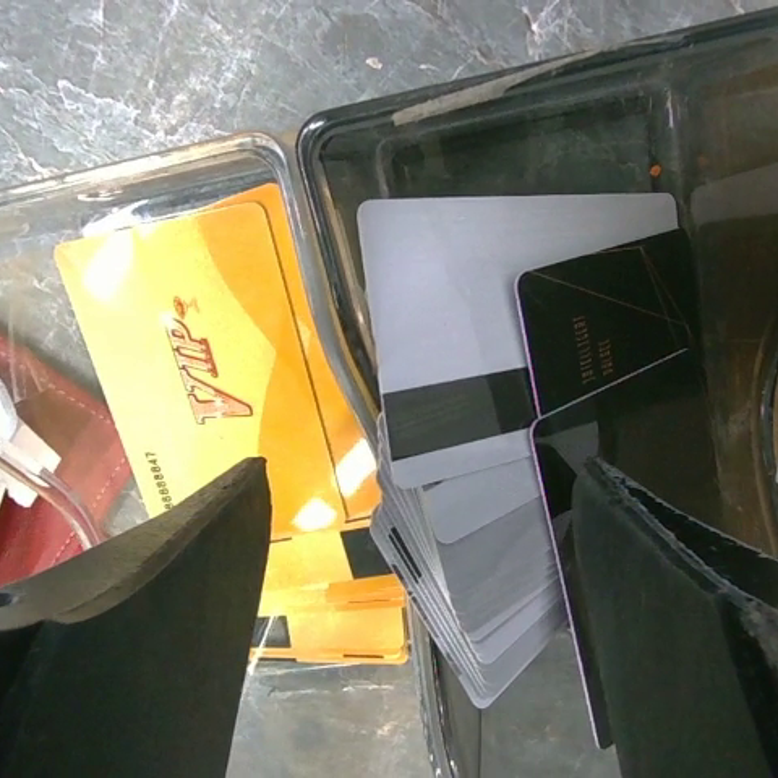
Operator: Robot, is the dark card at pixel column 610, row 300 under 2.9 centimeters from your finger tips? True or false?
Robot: False
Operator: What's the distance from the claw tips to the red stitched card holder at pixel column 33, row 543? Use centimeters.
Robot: 13.3
